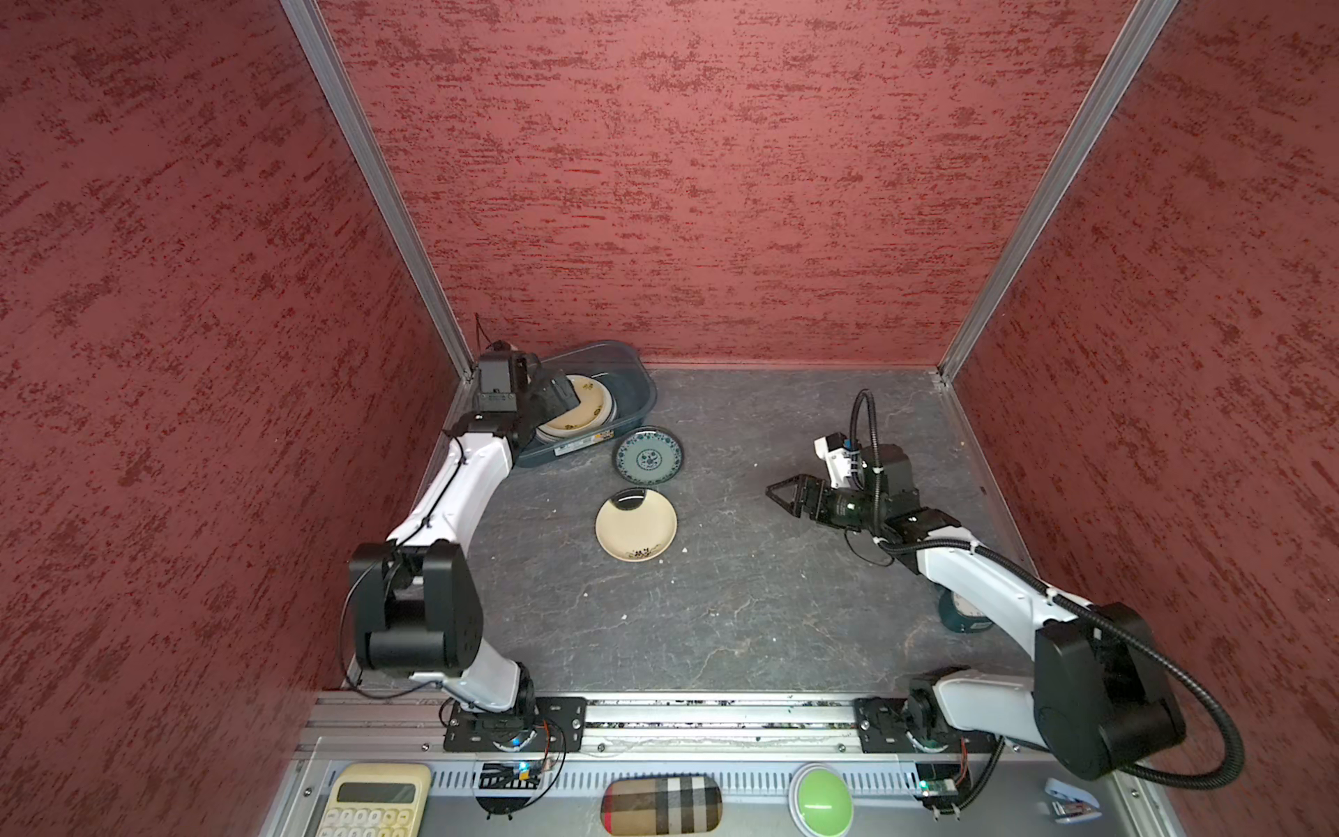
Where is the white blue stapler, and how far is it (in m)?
(1073, 805), 0.682 m
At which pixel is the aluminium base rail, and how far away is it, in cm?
(746, 749), 73.5 cm
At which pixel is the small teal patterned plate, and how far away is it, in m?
(650, 455), 1.076 m
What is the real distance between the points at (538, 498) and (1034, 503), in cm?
97.6
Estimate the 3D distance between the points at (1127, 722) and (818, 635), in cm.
46.1
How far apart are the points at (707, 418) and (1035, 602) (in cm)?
75.4
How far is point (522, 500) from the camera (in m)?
1.005
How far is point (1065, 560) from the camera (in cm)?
90.1
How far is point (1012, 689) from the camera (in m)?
0.533
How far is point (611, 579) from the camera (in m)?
0.903
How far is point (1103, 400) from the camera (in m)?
0.825
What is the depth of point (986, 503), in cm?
104.4
